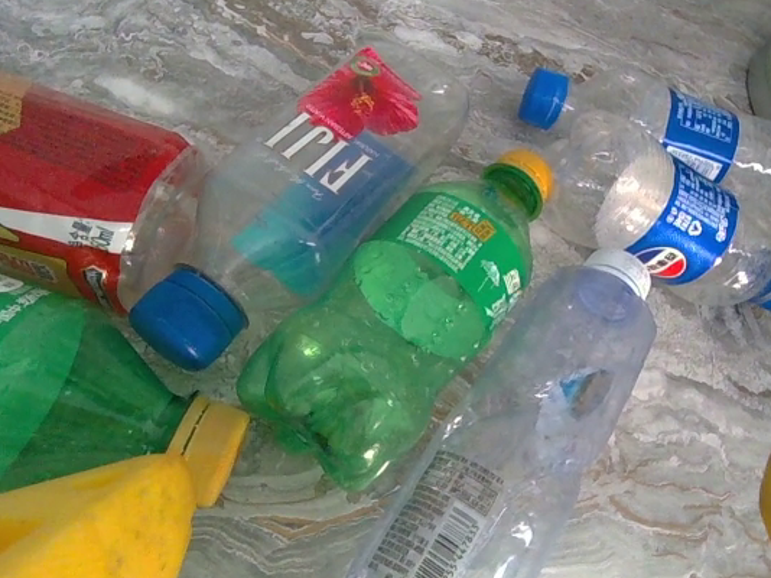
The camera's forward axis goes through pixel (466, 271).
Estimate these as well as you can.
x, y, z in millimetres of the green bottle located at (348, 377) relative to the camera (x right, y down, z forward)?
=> (-35, 32, 170)
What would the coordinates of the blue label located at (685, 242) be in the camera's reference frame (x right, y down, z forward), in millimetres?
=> (103, -14, 265)
